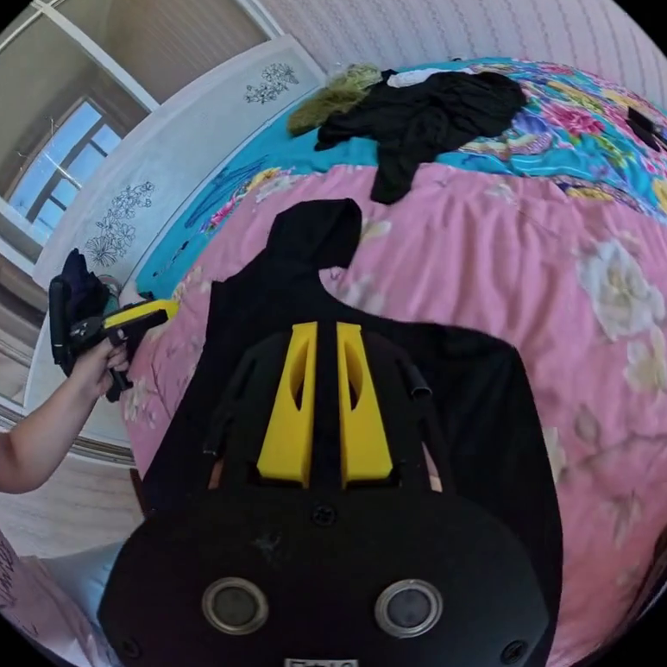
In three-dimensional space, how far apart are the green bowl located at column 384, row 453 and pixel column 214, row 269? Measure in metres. I'd need a view that shows the green bowl, and this one doesn't.
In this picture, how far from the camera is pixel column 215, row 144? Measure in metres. approximately 0.858 meters
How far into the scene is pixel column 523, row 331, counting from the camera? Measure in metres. approximately 0.200 meters
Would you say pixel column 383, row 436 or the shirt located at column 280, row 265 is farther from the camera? the shirt located at column 280, row 265
